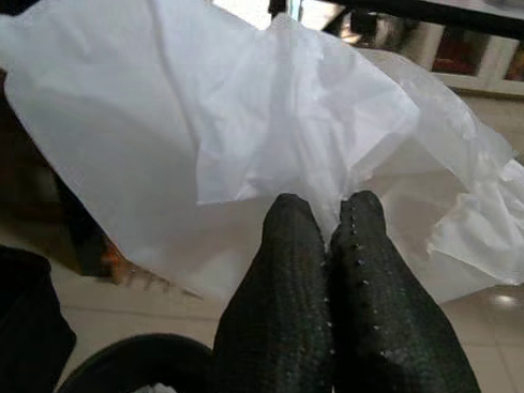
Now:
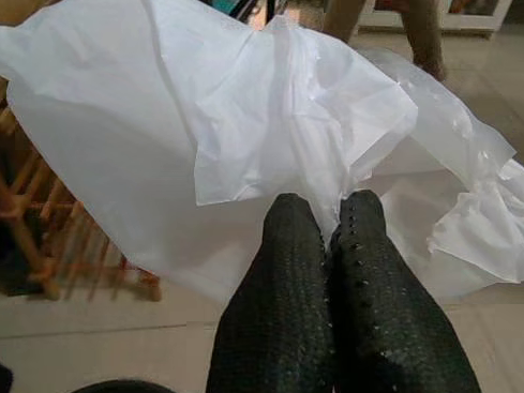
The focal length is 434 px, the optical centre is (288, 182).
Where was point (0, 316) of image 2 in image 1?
[72, 290]
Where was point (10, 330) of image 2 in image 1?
[78, 303]
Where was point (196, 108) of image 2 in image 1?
moved
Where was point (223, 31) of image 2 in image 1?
moved
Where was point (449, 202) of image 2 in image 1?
moved
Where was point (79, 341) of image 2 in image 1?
[133, 321]
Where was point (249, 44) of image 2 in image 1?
moved
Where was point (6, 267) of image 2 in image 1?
[85, 247]
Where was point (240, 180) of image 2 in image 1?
moved
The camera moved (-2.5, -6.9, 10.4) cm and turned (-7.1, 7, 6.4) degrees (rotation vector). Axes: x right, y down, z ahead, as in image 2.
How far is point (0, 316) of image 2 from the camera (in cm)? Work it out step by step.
Match in image 1: (72, 290)
Lens distortion: small
Corrected for the turn = (72, 290) rotated by (7.1, -7, -6.4) degrees = (20, 267)
Shift in y = 267 − 316 = -49 px
Pixels from centre = 267 − 182 = 85 px
Depth = (focal length × move down − pixels from centre × move ahead) ÷ shift = (434 × (-6.9) − 85 × 10.4) ÷ (-49) = (-2994.6 − 884) ÷ (-49) = -3878.6 ÷ (-49) = 79.2 cm
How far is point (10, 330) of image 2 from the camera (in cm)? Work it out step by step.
Match in image 1: (78, 303)
Lens distortion: small
Corrected for the turn = (78, 303) rotated by (7.1, -7, -6.4) degrees = (29, 279)
Shift in y = 279 − 330 = -51 px
Pixels from centre = 279 − 182 = 97 px
Depth = (focal length × move down − pixels from centre × move ahead) ÷ shift = (434 × (-6.9) − 97 × 10.4) ÷ (-51) = (-2994.6 − 1008.8) ÷ (-51) = -4003.4 ÷ (-51) = 78.5 cm
